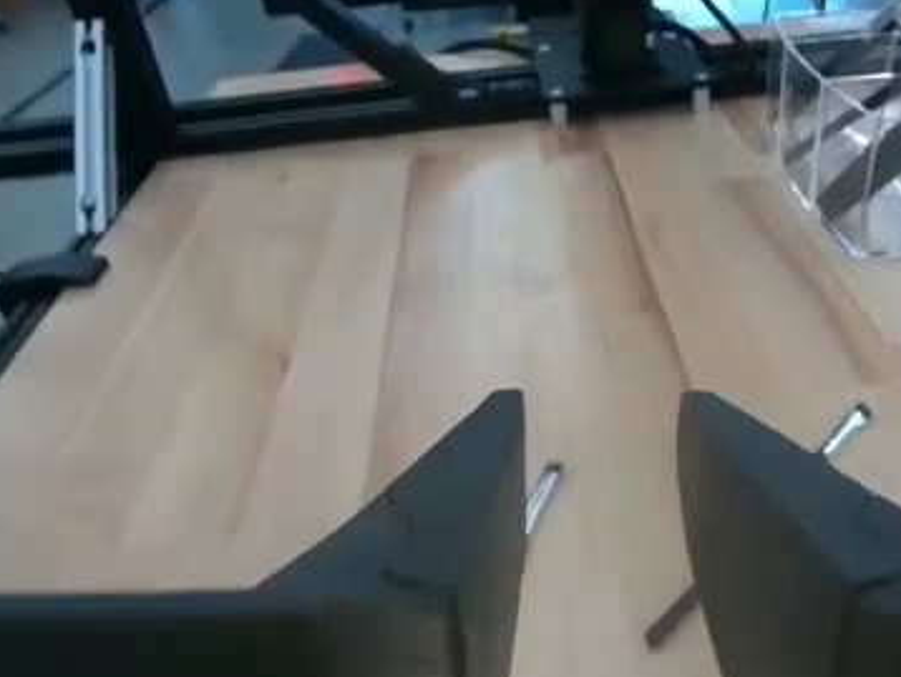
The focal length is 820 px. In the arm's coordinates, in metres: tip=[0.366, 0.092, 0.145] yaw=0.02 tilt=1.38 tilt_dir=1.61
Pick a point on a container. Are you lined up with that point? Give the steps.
Container: pixel (879, 144)
Going straight down, the gripper lands: below the picture
Gap right in the picture ≈ 0.155 m
Gap up in the picture ≈ 0.301 m
Picture right, in the arm's axes = (cos(yaw), sin(yaw)) = (cos(0.02), sin(0.02)) = (1.000, 0.020)
Picture up, in the arm's axes = (-sin(yaw), cos(yaw)) = (-0.020, 1.000)
Move = gap right * picture right + gap up * picture up = 0.155 * (1.000, 0.020) + 0.301 * (-0.020, 1.000) = (0.149, 0.304) m
Target = tip + move = (0.366, 0.092) + (0.149, 0.304) = (0.515, 0.396) m
Length of the move = sqrt(0.149^2 + 0.304^2) = 0.339 m
Lined up (within 0.02 m)? 0.339 >= 0.02, so no
